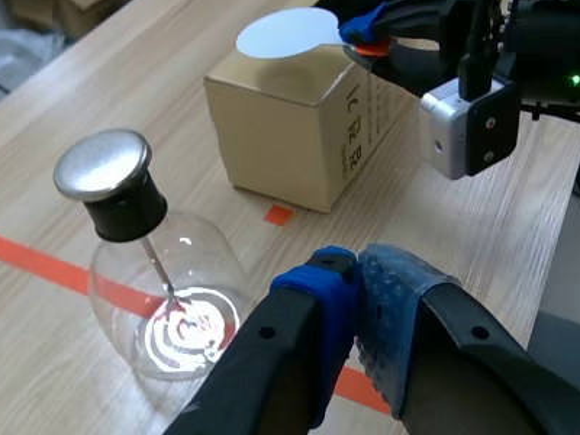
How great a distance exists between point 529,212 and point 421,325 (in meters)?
0.362

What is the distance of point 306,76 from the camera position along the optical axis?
0.402 m

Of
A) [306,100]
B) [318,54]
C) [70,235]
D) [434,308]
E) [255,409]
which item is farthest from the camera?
[70,235]

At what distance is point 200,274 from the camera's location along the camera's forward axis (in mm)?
333

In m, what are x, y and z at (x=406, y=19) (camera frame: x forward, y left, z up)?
(0.331, -0.067, 0.114)

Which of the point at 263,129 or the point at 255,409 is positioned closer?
the point at 255,409

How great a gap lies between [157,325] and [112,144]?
11.0 cm

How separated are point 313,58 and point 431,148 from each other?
0.155 meters

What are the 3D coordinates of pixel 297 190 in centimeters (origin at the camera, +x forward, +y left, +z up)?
(45.0, -0.7, 2.1)

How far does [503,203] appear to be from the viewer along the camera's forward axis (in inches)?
17.13

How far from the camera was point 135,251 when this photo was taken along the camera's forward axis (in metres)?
0.311

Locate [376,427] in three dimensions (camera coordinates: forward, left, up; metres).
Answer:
(0.325, -0.050, -0.123)

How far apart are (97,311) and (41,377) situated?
0.086 meters

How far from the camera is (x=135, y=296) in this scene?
32.2 cm

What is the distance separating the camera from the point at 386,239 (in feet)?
1.398

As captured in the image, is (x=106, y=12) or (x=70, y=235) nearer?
(x=70, y=235)

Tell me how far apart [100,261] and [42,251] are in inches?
6.71

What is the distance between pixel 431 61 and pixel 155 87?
362 millimetres

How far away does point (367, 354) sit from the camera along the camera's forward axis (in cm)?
12.3

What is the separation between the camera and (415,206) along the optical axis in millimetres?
447

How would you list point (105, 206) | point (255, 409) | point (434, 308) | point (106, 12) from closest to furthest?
point (255, 409) < point (434, 308) < point (105, 206) < point (106, 12)

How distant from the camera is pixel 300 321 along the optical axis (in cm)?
9.4

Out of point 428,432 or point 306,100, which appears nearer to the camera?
point 428,432
